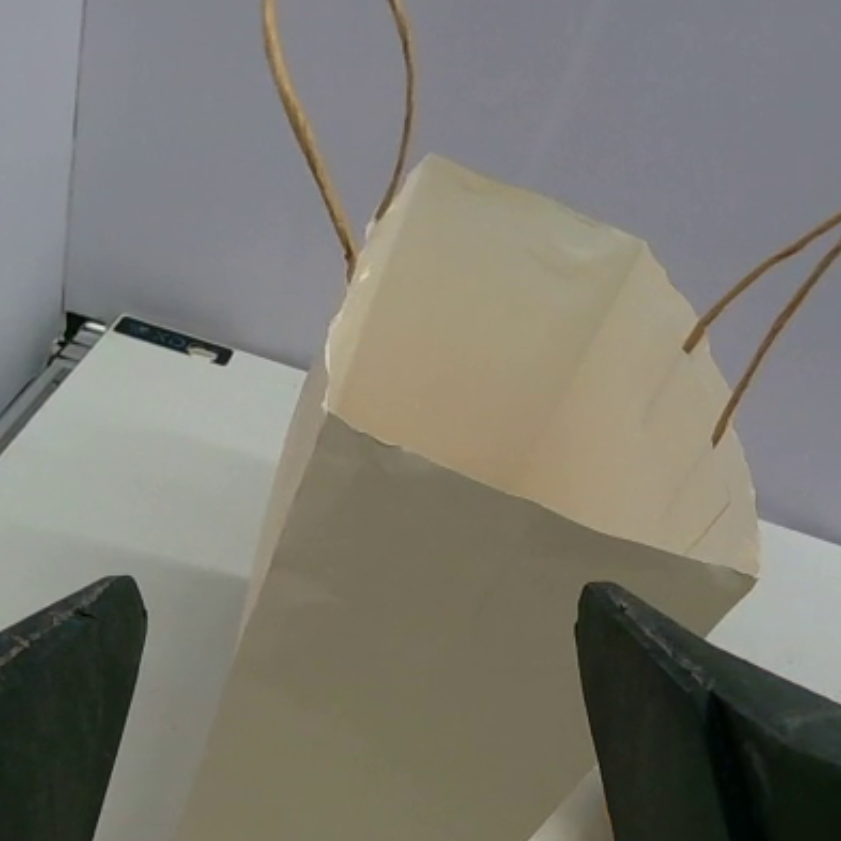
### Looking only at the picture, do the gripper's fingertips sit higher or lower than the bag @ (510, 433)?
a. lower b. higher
a

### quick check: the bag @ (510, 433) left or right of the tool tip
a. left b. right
b

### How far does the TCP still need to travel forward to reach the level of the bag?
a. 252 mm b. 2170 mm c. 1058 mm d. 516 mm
a

